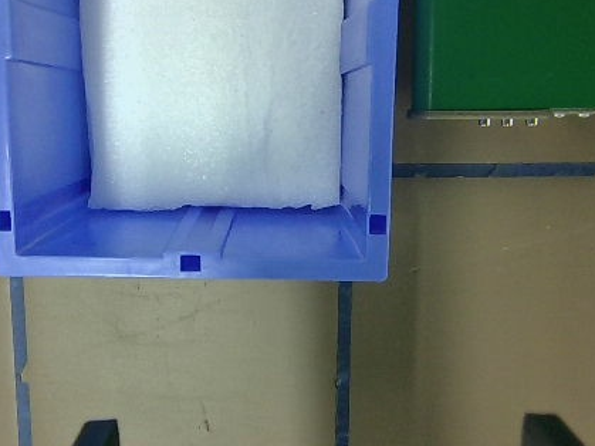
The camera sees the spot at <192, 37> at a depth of 41.3 cm.
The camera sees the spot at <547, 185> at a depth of 47.7 cm.
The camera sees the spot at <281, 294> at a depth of 48.3 cm.
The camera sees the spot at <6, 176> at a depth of 32.3 cm.
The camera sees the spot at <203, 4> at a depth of 41.0 cm.
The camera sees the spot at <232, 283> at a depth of 47.9 cm.
